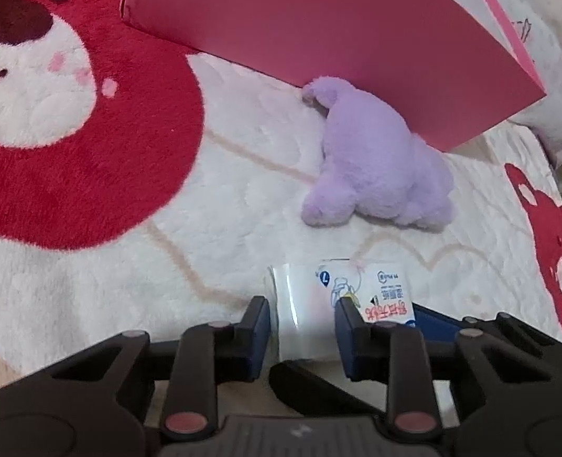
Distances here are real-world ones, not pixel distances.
point-to-point distance the point at (2, 4)–the point at (200, 222): 0.153m
more distant: the point at (249, 152) or the point at (200, 222): the point at (249, 152)
the point at (2, 4) depth estimate: 0.132m
